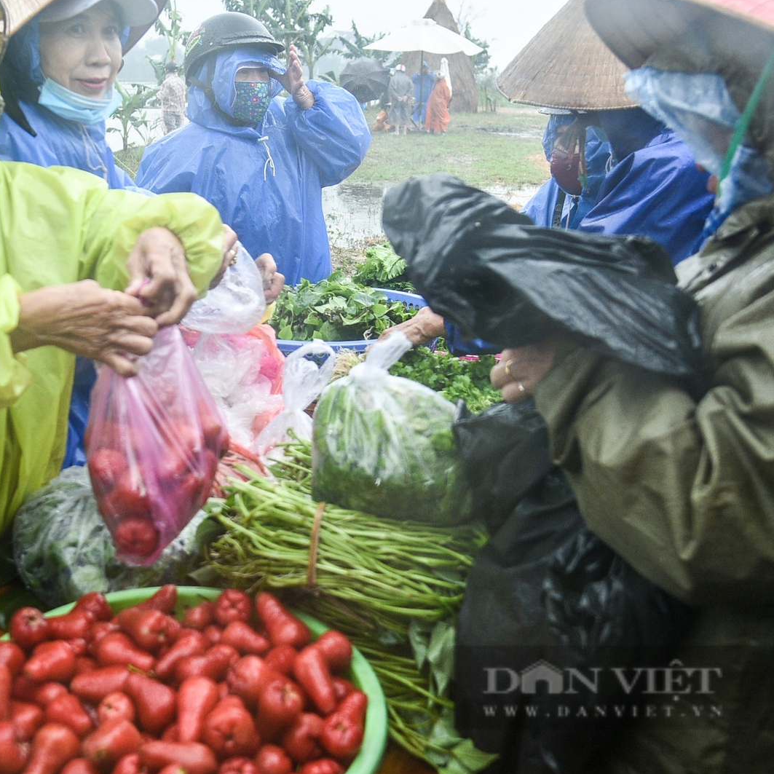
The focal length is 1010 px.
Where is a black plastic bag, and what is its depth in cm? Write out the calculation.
Pixel: (539, 277)
Edge pixels: (382, 216), (700, 338)
Size in pixels = √((700 - 382)² + (338 - 216)²) = 341 px
Real size ≈ 32.3 cm
Distance = focal length · real size / size in pixels = 1010 · 32.3 / 341 = 95.7 cm
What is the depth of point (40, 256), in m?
1.417
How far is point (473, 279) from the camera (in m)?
0.983
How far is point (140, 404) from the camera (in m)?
1.312
